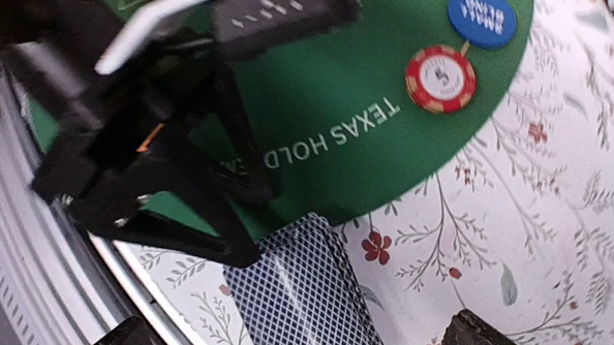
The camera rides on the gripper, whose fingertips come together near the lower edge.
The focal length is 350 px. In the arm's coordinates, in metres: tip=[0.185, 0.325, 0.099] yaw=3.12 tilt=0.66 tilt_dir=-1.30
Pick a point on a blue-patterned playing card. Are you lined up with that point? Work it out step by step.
Blue-patterned playing card: at (300, 304)
Going straight down, the gripper lands at: (331, 291)
Offset right in the picture ≈ -0.016 m
Offset up in the picture ≈ -0.007 m
Picture right, in the arm's axes = (cos(yaw), sin(yaw)) = (cos(3.12), sin(3.12)) = (-1.000, 0.022)
Picture up, in the arm's axes = (-sin(yaw), cos(yaw)) = (-0.022, -1.000)
Move = offset right × picture right + offset up × picture up = -0.016 × (-1.000, 0.022) + (-0.007) × (-0.022, -1.000) = (0.016, 0.007) m
Target = tip + move = (0.185, 0.325) + (0.016, 0.007) = (0.201, 0.332) m
Distance to move = √(0.016² + 0.007²) = 0.017 m
Lined up (within 0.02 m)? 0.017 < 0.02, so yes
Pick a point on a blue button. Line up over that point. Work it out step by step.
Blue button: at (482, 16)
Going straight down, the gripper lands at: (331, 291)
Offset right in the picture ≈ 0.106 m
Offset up in the picture ≈ 0.159 m
Picture right, in the arm's axes = (cos(yaw), sin(yaw)) = (cos(3.12), sin(3.12)) = (-1.000, 0.022)
Picture up, in the arm's axes = (-sin(yaw), cos(yaw)) = (-0.022, -1.000)
Move = offset right × picture right + offset up × picture up = 0.106 × (-1.000, 0.022) + 0.159 × (-0.022, -1.000) = (-0.109, -0.157) m
Target = tip + move = (0.185, 0.325) + (-0.109, -0.157) = (0.076, 0.168) m
Distance to move = √((-0.109)² + (-0.157)²) = 0.191 m
Already lined up (within 0.02 m)? 0.191 ≥ 0.02, so no
